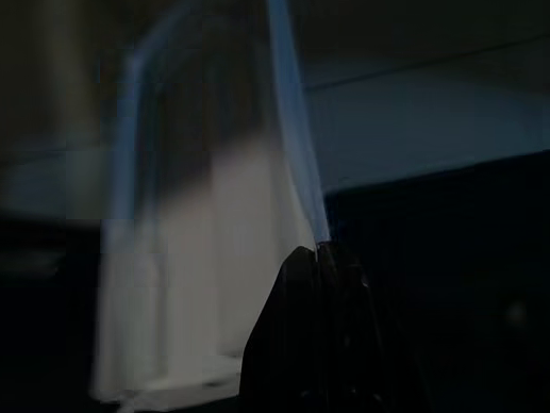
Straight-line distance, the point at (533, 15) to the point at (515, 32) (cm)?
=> That's roughly 4.8 cm.
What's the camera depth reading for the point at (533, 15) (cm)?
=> The camera is 75.0 cm from the point at (533, 15).
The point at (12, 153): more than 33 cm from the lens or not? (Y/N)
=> Y
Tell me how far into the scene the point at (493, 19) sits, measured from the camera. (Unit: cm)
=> Close to 74.9 cm.
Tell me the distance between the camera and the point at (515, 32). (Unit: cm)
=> It's about 74.5 cm away.
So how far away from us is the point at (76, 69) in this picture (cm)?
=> It's 77.4 cm away.
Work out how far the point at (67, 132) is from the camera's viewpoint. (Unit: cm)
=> Depth: 76.8 cm.
